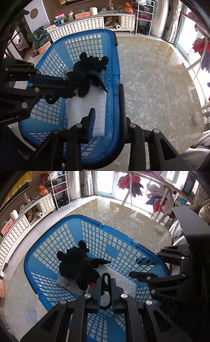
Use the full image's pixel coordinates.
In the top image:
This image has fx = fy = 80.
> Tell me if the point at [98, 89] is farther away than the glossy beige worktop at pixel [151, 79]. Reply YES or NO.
NO
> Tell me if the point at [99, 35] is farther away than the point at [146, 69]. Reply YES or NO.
NO
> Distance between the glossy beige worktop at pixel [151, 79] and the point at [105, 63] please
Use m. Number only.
0.168
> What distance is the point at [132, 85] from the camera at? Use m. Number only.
0.243
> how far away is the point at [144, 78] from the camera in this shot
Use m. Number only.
0.253
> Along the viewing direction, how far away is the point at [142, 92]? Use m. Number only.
0.230
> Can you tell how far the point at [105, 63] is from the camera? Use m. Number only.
0.225
